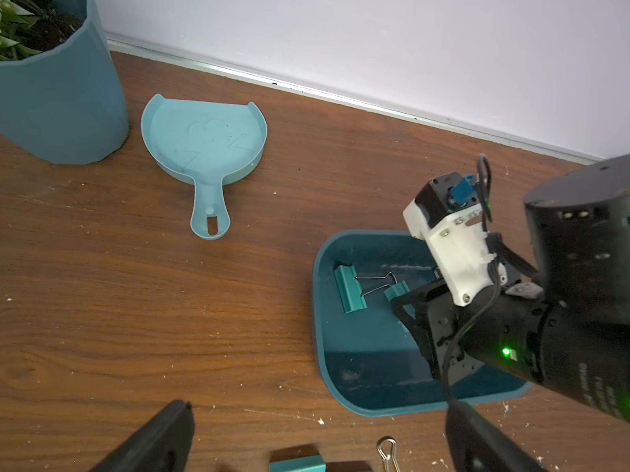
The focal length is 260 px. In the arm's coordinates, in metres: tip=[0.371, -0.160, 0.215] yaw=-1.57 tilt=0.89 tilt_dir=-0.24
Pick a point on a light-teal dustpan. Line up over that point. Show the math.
Light-teal dustpan: pixel (202, 139)
Going straight down, the gripper lands at: (261, 380)
Gap right in the picture ≈ -0.095 m
Gap up in the picture ≈ 0.265 m
Picture right, in the arm's axes = (cos(yaw), sin(yaw)) = (cos(-1.57), sin(-1.57)) = (0.001, -1.000)
Picture up, in the arm's axes = (-sin(yaw), cos(yaw)) = (1.000, 0.001)
Move = gap right · picture right + gap up · picture up = -0.095 · (0.001, -1.000) + 0.265 · (1.000, 0.001) = (0.265, 0.095) m
Goal = tip + move = (0.371, -0.160) + (0.265, 0.095) = (0.636, -0.065) m
Distance to move = √(0.265² + 0.095²) = 0.282 m
Lined up already (within 0.02 m)? 0.282 ≥ 0.02, so no
